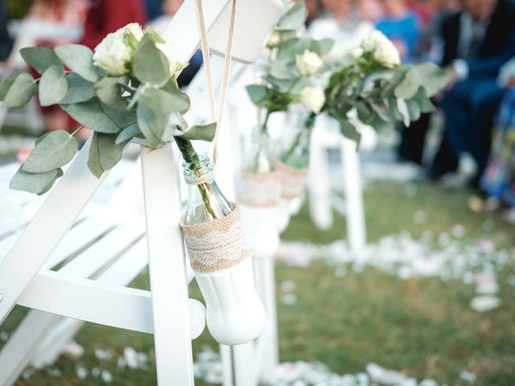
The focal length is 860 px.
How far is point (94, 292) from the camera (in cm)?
89.5
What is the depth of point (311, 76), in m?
1.07
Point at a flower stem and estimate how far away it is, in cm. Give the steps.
Pixel: (196, 166)
Opposite edges: (179, 137), (214, 218)
Span in the image = √((214 − 179)² + (218 − 137)²) = 88 px
Real span ≈ 8.7 cm
Distance = focal length × real span / span in the image = 860 × 8.7 / 88 = 85.0 cm
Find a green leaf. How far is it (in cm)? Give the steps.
Pixel: (91, 116)
Opposite edges: (61, 104), (119, 130)
Span in the image = √((119 − 61)² + (130 − 104)²) = 64 px
Real span ≈ 6.1 cm
Distance = focal length × real span / span in the image = 860 × 6.1 / 64 = 82.0 cm
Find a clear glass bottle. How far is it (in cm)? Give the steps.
Pixel: (203, 194)
Opposite edges: (199, 156), (208, 221)
Span in the image = √((208 − 199)² + (221 − 156)²) = 66 px
Real span ≈ 6.6 cm
Distance = focal length × real span / span in the image = 860 × 6.6 / 66 = 86.0 cm
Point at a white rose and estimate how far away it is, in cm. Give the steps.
Pixel: (117, 50)
Opposite edges: (103, 68), (137, 23)
Span in the image = √((137 − 103)² + (68 − 23)²) = 56 px
Real span ≈ 5.1 cm
Distance = focal length × real span / span in the image = 860 × 5.1 / 56 = 78.3 cm
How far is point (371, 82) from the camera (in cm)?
107.6
